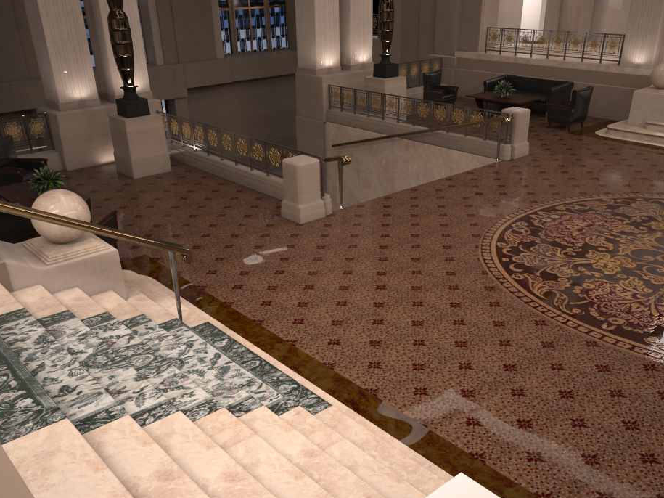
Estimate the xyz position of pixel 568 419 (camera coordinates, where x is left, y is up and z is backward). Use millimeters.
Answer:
(-1797, -1286, -4719)

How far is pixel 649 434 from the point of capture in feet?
14.9

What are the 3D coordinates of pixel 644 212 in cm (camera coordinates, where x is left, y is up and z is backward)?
(-437, 51, -900)

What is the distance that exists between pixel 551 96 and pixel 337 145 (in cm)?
492

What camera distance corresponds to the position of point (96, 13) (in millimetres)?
11790

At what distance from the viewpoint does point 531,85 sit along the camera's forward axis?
52.1ft

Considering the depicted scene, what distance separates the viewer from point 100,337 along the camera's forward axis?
489 cm

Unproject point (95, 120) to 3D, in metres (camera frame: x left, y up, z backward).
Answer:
(4.20, 2.25, -11.74)

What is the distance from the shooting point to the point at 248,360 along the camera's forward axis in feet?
17.5

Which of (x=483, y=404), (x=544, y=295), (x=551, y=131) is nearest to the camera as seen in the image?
(x=483, y=404)

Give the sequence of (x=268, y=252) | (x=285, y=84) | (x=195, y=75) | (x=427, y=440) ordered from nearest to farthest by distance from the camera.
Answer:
(x=427, y=440) < (x=268, y=252) < (x=195, y=75) < (x=285, y=84)

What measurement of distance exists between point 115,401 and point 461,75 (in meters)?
15.6

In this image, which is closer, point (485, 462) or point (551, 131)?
point (485, 462)

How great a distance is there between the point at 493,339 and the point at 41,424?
397 centimetres

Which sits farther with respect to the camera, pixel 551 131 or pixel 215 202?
pixel 551 131

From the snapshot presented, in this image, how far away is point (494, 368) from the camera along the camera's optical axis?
5.40 m

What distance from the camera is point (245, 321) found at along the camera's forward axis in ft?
20.6

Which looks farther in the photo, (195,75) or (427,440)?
(195,75)

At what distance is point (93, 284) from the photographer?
5858mm

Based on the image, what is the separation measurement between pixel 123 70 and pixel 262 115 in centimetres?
1216

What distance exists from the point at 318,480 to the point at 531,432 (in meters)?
1.87

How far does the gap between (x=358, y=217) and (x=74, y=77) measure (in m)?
6.04

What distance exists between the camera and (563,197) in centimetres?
965
